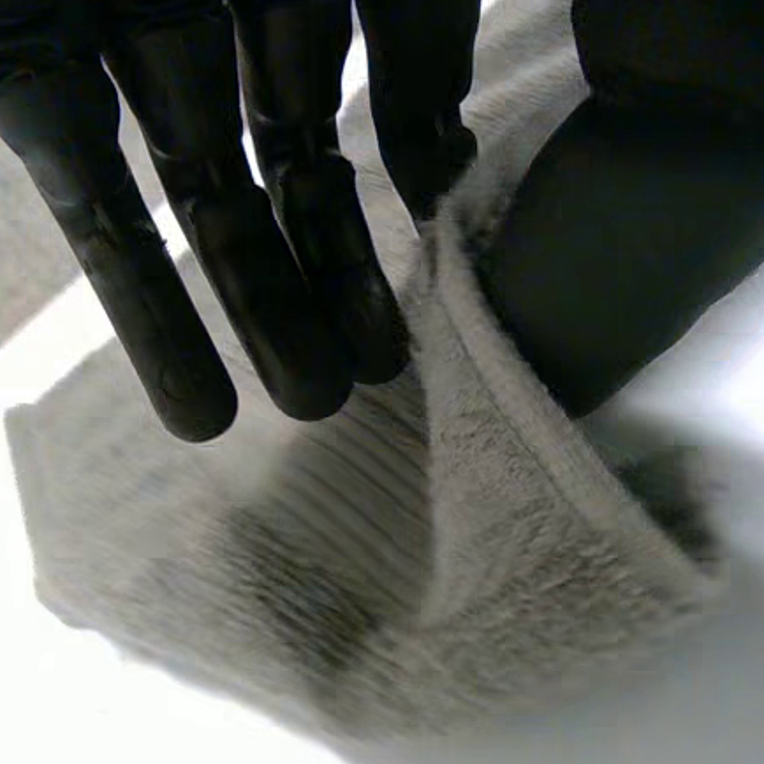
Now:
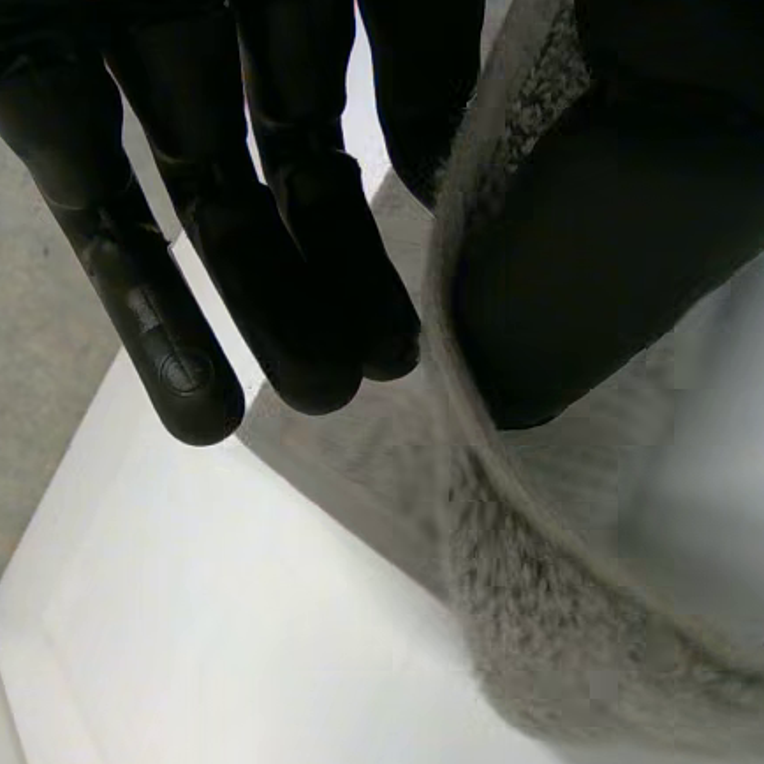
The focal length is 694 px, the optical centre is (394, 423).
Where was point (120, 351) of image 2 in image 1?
[47, 307]
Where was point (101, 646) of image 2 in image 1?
out of view
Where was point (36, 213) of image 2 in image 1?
[6, 143]
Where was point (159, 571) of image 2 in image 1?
out of view
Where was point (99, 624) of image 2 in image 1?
out of view
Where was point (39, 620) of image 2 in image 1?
out of view
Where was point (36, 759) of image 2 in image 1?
out of view
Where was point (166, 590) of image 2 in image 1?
out of view
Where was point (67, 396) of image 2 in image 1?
out of view
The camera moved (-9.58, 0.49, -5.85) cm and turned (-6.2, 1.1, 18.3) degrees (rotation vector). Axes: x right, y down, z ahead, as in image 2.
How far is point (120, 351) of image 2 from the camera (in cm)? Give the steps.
Same point in image 1: (47, 307)
Lens distortion: small
With the camera's turn undone = (47, 307) rotated by (6.2, -1.1, -18.3) degrees = (-7, 349)
Parallax in x = -7 - 120 = -127 px
Pixels from centre = -7 - 394 = -401 px
Depth = (focal length · move right - pixels from centre · move ahead) / parallax = (694 · (-9.58) - (-401) · (-5.85)) / (-127) = (-6648.52 - 2345.85) / (-127) = -8994.37 / (-127) = 70.8 cm
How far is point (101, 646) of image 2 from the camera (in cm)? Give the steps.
Same point in image 1: out of view, so can't triangulate
Depth ≈ 46.9 cm
